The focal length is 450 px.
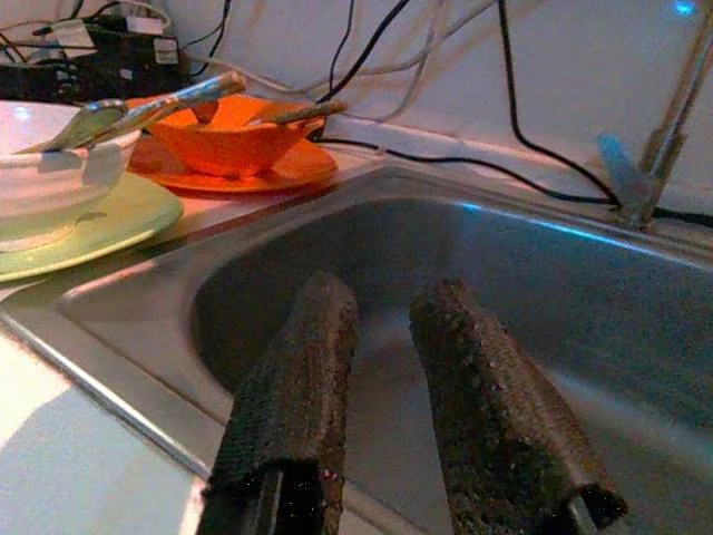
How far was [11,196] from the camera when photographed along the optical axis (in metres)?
0.219

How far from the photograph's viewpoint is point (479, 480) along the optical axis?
0.213 ft

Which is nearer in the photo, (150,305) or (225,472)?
(225,472)

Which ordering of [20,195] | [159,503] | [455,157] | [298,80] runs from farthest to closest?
[298,80] > [455,157] > [20,195] > [159,503]

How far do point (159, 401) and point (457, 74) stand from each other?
47.5 centimetres

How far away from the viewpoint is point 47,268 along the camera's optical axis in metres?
0.231

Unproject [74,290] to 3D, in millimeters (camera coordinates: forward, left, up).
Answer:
(230, 146, -16)

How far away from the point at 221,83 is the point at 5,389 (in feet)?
0.511

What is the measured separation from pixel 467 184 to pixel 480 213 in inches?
1.99

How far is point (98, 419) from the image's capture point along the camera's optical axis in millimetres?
161

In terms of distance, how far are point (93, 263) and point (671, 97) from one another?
1.644 feet

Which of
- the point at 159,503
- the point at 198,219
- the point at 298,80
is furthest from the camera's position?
the point at 298,80

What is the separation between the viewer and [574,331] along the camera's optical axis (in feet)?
1.428

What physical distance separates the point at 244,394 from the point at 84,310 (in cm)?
19.1

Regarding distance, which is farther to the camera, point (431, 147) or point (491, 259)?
point (431, 147)

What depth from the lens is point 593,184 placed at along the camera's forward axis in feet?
1.524

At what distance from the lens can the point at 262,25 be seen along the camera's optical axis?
629 mm

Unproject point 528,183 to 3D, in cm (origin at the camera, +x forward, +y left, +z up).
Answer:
(49.8, -19.7, 8.5)

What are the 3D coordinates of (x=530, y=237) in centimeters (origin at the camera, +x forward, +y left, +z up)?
(43.6, -17.4, 2.1)

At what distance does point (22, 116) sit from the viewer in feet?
1.012

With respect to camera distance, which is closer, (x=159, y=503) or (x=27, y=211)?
(x=159, y=503)

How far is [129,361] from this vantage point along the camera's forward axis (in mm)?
189

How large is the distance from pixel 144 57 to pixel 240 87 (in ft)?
1.862
